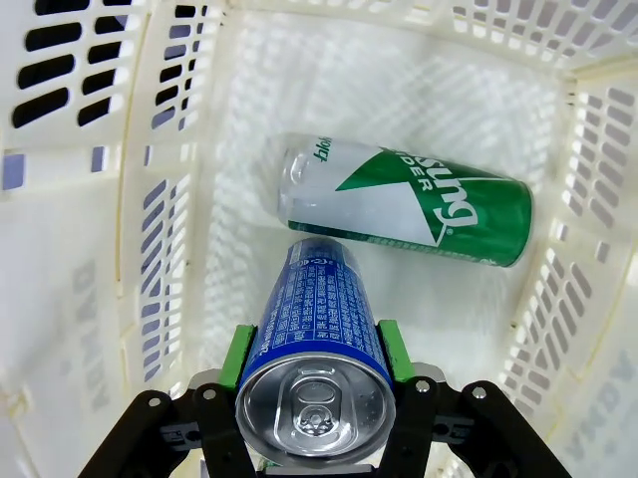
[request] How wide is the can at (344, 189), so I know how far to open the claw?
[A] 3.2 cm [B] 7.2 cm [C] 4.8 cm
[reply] [C] 4.8 cm
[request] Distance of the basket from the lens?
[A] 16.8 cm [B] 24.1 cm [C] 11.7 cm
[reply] [A] 16.8 cm
